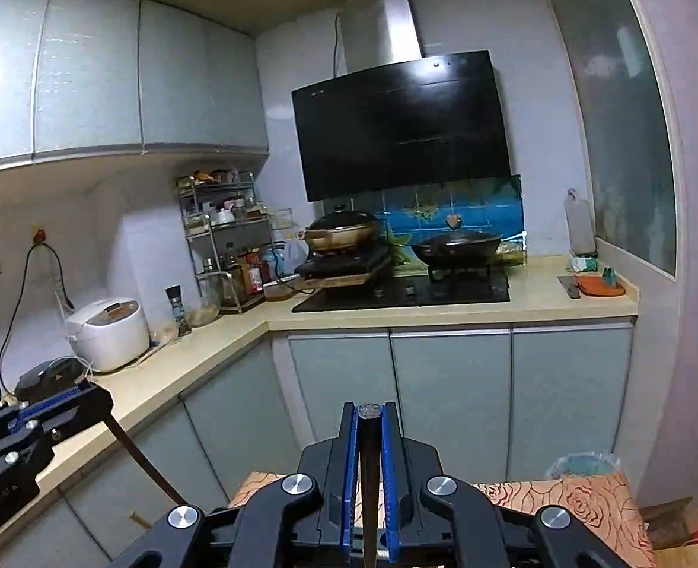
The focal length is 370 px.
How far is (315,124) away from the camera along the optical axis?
144.5 cm

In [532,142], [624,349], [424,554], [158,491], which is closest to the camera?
[424,554]

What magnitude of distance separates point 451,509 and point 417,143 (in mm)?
1418

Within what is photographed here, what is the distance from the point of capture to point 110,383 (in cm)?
88.4

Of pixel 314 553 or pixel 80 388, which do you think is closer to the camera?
pixel 314 553

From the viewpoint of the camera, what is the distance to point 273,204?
174.5 centimetres

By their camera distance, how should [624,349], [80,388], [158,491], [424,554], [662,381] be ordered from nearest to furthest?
[424,554], [80,388], [662,381], [158,491], [624,349]

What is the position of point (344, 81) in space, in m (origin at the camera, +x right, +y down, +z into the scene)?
(-0.027, -0.844, 1.353)

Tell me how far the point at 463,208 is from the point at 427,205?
0.492 ft

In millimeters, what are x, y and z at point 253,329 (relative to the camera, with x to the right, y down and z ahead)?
(-315, 146, 1170)

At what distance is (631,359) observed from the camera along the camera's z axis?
2.686 feet

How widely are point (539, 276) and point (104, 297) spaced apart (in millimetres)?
1699

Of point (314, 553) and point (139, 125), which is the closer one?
point (314, 553)

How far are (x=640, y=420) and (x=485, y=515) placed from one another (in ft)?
3.416

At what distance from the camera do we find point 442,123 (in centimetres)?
127.2

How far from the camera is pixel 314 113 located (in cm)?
143.6

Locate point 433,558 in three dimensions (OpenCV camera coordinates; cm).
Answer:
(1.6, 5.5, 5.7)

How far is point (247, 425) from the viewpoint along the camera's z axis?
109.5 cm

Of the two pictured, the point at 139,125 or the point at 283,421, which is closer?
the point at 139,125

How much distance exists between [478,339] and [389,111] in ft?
3.054

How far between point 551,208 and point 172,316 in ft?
5.102

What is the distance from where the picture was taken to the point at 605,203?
3.448 feet

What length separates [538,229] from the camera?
4.411ft
